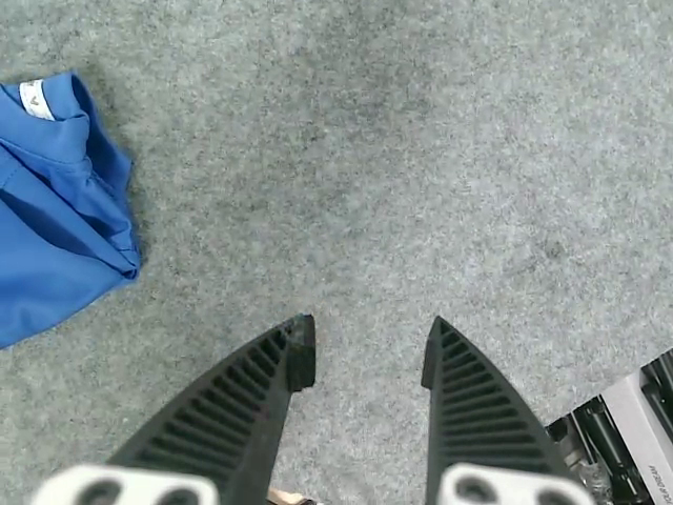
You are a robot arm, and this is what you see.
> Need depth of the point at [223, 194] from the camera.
0.278 metres
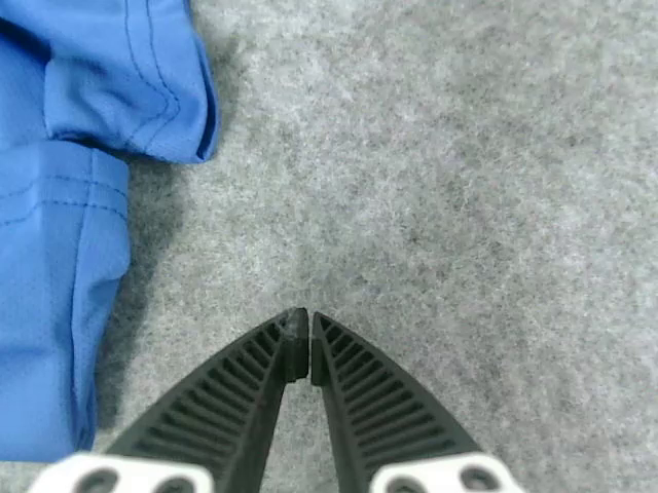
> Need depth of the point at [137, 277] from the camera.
0.140 metres
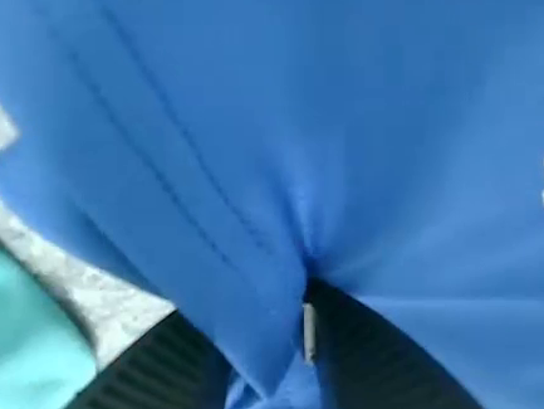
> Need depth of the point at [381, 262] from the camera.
0.124 metres
